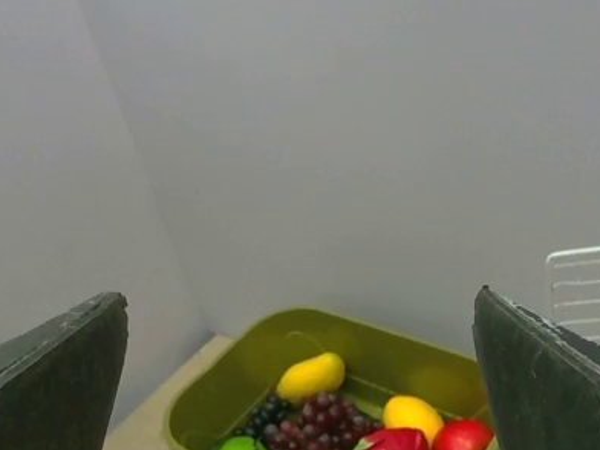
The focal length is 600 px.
The extra depth of the spot at column 420, row 348 over the spot at column 34, row 443 is 65 centimetres.
Looking through the camera, the spot at column 530, row 348 is about 11 centimetres away.
Checking the spot at column 557, row 441 against the spot at column 322, row 374, the farther from the camera turns out to be the spot at column 322, row 374.
The spot at column 147, row 346 is at a depth of 106 centimetres.
The camera sees the spot at column 173, row 231 at a depth of 105 centimetres.
Measured in 3D, the distance from the spot at column 322, row 374 to the spot at column 34, row 443 is 76 centimetres.
The actual distance between the spot at column 557, row 441 and the spot at column 420, row 348 is close to 67 centimetres.
